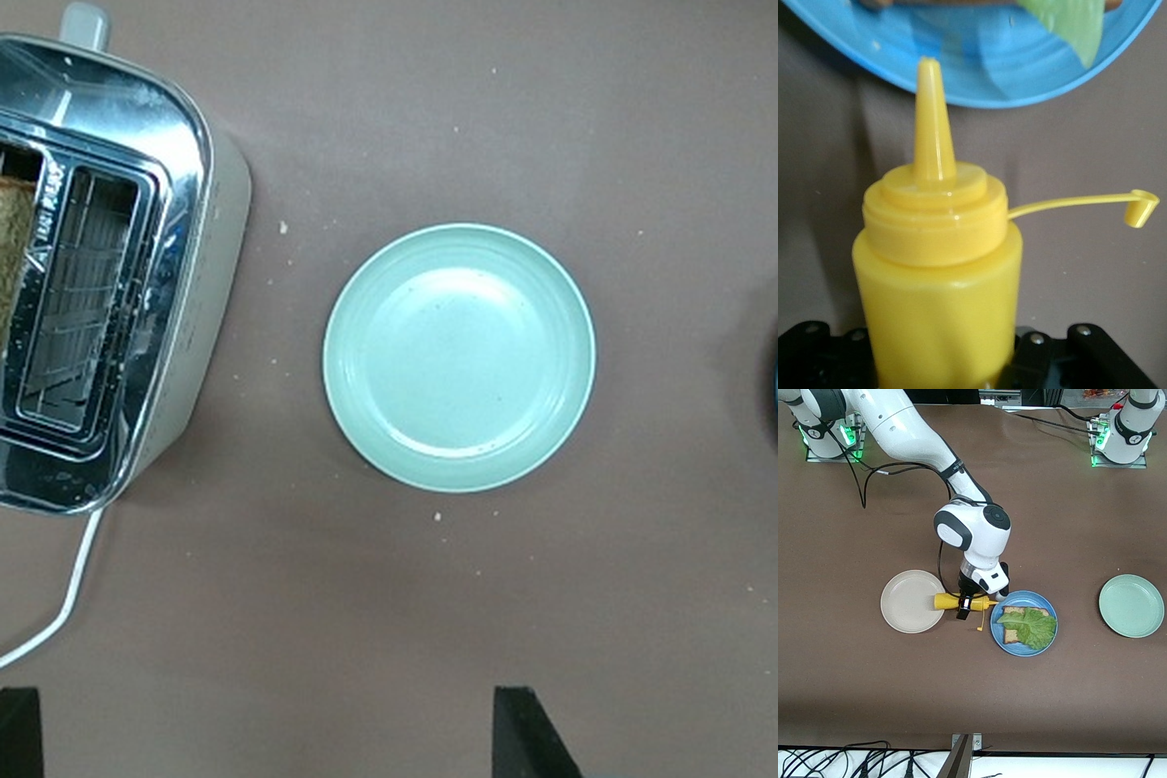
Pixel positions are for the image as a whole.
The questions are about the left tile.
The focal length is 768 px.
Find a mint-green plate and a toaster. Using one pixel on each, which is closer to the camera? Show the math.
Mint-green plate: pixel (463, 357), depth ≈ 57.8 cm
Toaster: pixel (55, 266), depth ≈ 41.0 cm
Depths: 41.0 < 57.8
Answer: toaster
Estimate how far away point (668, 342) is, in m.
0.577
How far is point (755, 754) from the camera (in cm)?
63.6
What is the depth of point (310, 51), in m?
0.549
